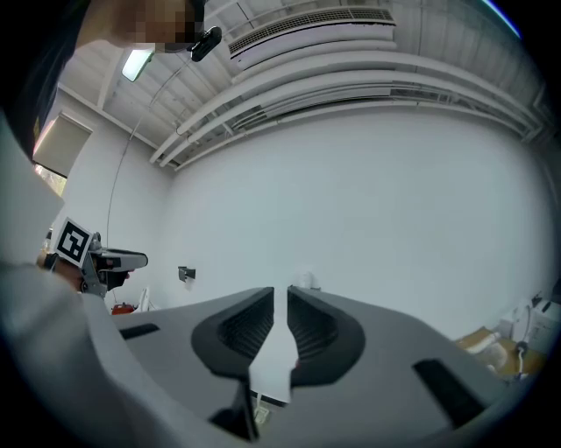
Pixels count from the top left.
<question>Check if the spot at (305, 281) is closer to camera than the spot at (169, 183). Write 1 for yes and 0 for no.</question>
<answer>1</answer>
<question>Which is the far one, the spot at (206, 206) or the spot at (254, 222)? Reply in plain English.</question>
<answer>It's the spot at (206, 206).</answer>
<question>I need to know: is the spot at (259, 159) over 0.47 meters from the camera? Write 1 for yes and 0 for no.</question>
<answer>1</answer>
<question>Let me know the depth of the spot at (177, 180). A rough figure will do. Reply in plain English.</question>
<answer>Estimated at 1.7 meters.</answer>
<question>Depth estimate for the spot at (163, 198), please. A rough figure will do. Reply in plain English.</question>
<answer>Maybe 1.7 meters.</answer>
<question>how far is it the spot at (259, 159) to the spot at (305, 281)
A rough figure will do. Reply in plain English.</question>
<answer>It's about 1.0 meters.</answer>
